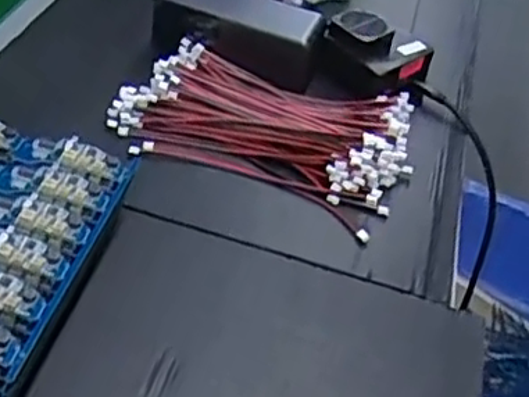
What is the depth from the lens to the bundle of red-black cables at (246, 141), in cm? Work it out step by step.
Edge pixels: (111, 101), (389, 209)
Physical size across the line of sight ≈ 21.5 cm
Size in pixels = sqrt((389 - 111)^2 + (209 - 101)^2) = 298 px
Focal length ≈ 770 px
Distance = focal length * physical size / size in pixels = 770 * 21.5 / 298 = 55.6 cm
